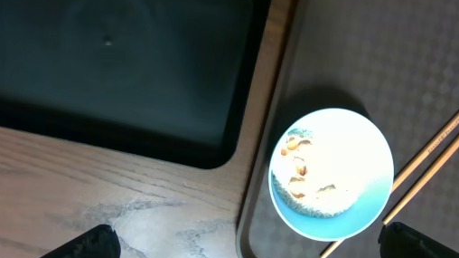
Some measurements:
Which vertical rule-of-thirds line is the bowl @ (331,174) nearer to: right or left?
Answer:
right
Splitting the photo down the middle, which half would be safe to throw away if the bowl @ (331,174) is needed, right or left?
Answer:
left
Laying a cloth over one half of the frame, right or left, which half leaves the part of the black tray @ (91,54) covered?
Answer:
left
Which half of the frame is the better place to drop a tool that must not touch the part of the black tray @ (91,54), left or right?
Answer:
right
